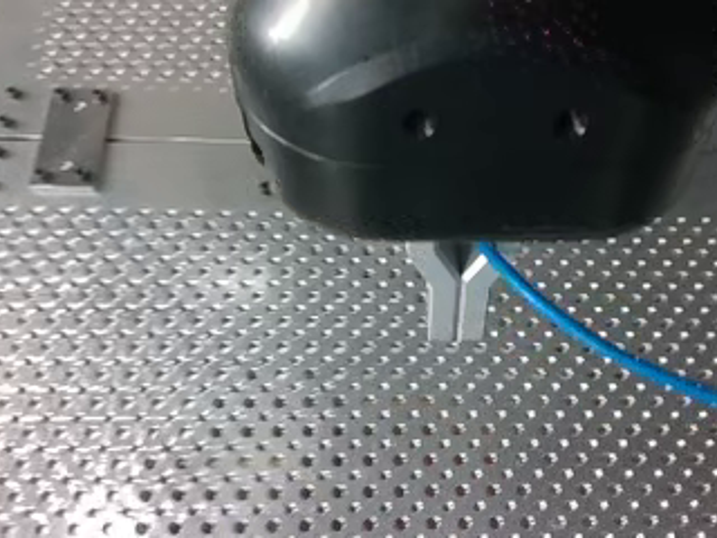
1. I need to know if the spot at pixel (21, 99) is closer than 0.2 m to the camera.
No
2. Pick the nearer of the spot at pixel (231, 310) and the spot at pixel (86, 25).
The spot at pixel (231, 310)
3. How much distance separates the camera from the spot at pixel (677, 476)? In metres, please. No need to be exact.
0.44 m
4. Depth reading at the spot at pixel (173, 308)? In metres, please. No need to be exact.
0.50 m
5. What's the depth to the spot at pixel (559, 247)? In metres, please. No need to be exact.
0.52 m
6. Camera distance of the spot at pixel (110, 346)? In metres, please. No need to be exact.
0.49 m
